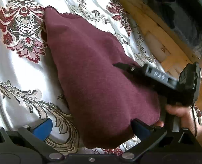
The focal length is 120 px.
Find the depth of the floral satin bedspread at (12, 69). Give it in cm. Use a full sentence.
From the lens, the floral satin bedspread at (12, 69) is about 13.6 cm away.
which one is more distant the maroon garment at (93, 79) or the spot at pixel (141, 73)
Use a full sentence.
Of the two, the maroon garment at (93, 79) and the spot at pixel (141, 73), the farther is the spot at pixel (141, 73).
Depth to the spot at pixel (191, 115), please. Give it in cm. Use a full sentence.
The distance from the camera to the spot at pixel (191, 115) is 19.7 cm.
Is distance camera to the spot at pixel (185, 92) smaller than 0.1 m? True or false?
False
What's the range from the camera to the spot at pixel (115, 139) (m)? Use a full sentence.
The camera is separated from the spot at pixel (115, 139) by 0.130 m.
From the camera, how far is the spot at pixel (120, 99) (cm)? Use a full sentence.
Measured from the camera, the spot at pixel (120, 99) is 15.0 cm away.
